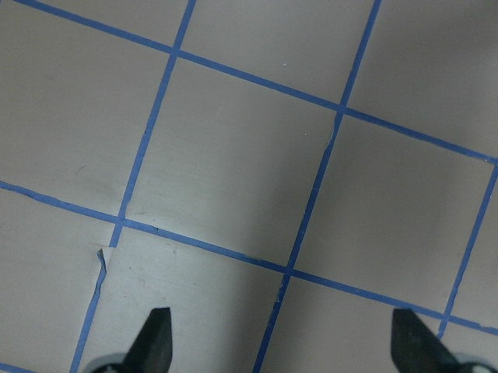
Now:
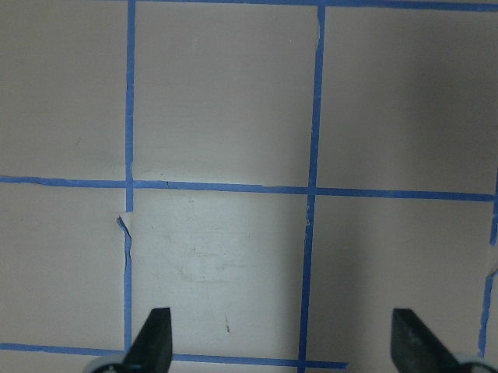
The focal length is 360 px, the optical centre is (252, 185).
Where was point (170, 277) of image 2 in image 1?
[133, 319]
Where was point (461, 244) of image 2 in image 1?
hidden
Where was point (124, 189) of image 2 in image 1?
[113, 225]
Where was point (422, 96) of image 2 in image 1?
[404, 214]
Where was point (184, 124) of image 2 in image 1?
[189, 180]
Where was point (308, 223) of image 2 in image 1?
[277, 300]
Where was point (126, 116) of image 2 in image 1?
[136, 157]
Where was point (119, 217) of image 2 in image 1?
[100, 249]
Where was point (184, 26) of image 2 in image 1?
[215, 92]
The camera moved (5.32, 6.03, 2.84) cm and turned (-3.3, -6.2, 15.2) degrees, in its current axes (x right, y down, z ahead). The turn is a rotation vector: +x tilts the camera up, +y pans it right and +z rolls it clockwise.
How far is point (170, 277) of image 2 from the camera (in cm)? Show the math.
Match in image 1: (133, 319)
Lens distortion: small
Without the rotation = (133, 319) rotated by (3.3, 6.2, -15.2) degrees = (211, 313)
Disparity in x = 211 − 170 = 41 px
Pixels from centre = 211 − 252 = -41 px
Depth = (focal length × move right − pixels from centre × move ahead) / disparity = (360 × 5.32 − (-41) × 2.84) / 41 = (1915.2 − (-116.44)) / 41 = 2031.64 / 41 = 49.6 cm
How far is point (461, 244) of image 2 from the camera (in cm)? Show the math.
Match in image 1: hidden, so can't triangulate
Depth by eye ≈ 47.5 cm
